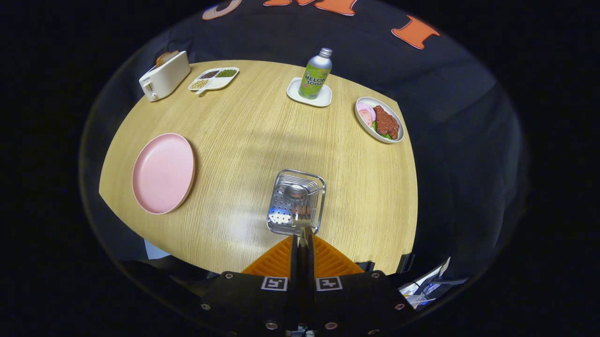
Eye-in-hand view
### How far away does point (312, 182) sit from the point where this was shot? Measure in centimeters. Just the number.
32.2

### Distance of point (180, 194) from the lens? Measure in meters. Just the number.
0.241

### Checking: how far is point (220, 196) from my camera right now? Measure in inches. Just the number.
10.7

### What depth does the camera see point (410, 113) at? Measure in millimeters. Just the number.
573

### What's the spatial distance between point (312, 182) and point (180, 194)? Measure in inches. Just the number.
11.4

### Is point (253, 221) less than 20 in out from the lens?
Yes

